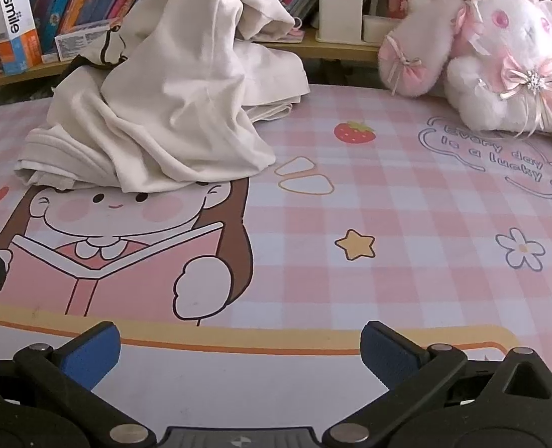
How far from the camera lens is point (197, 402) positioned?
0.152 m

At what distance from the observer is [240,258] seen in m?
0.225

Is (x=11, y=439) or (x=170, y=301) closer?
(x=11, y=439)

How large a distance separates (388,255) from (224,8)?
18.7 centimetres

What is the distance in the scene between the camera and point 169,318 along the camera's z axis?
0.192 m

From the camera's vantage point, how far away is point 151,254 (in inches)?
8.97

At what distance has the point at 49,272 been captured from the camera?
21.4 centimetres

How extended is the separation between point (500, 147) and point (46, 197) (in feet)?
1.389

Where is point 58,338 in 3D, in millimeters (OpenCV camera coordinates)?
(-122, 65, 178)

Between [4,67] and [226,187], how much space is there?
43.6 centimetres

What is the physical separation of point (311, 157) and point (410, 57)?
0.178 metres

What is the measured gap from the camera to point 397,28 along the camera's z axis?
360mm

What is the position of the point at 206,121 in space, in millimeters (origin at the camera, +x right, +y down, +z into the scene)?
(-50, -76, 267)

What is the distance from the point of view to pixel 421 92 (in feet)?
1.203

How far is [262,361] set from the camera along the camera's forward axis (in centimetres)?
17.2

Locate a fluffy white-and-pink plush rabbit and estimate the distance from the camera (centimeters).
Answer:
[497,57], 29.5 centimeters

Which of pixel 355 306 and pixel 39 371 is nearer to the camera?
pixel 39 371

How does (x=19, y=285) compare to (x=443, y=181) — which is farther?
(x=443, y=181)
